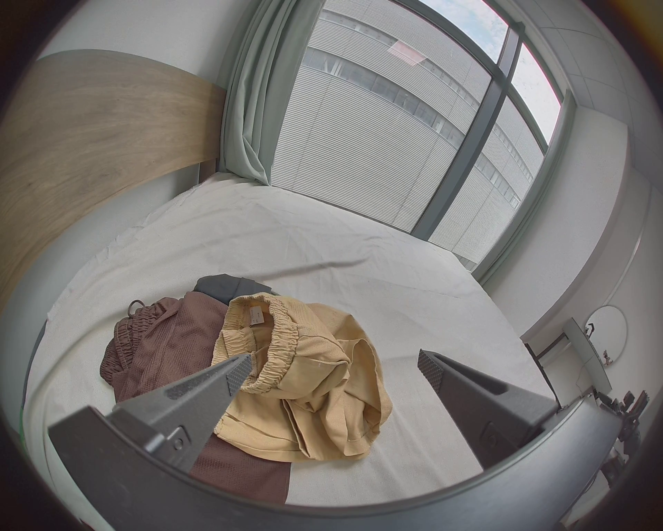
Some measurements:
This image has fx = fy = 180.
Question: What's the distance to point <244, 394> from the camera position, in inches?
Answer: Somewhere near 7.2 in.

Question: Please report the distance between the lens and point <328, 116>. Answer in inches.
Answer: Point <328, 116> sits about 34.2 in away.

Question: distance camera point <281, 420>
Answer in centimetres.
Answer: 19.0 cm, roughly.

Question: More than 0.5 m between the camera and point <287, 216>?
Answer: yes

